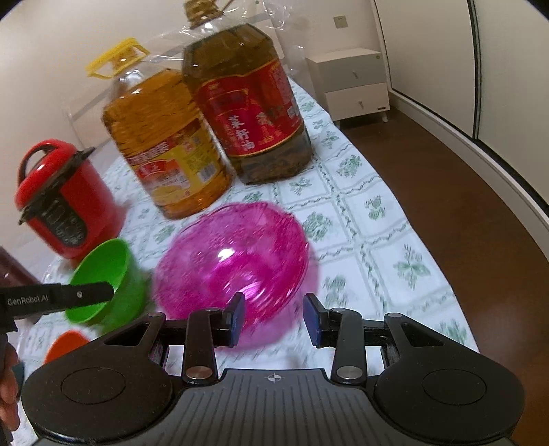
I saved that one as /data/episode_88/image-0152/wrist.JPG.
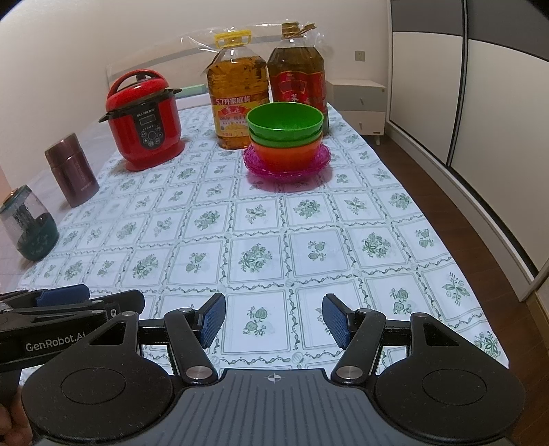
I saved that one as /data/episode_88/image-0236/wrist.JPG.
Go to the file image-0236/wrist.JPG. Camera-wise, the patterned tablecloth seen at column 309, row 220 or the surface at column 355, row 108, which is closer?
The patterned tablecloth seen at column 309, row 220
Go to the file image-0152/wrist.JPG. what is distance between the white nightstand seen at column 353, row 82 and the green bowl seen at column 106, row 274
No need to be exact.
1510 millimetres
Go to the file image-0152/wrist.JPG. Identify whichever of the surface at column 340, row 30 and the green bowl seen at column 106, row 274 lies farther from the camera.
The surface at column 340, row 30
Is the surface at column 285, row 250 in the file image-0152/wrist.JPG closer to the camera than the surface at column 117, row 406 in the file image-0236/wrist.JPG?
No
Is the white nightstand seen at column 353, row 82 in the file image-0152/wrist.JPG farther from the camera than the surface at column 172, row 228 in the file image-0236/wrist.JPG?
Yes
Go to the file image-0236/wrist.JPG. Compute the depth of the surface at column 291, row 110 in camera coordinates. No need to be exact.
510 millimetres
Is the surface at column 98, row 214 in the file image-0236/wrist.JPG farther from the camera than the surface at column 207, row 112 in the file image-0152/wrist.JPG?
Yes
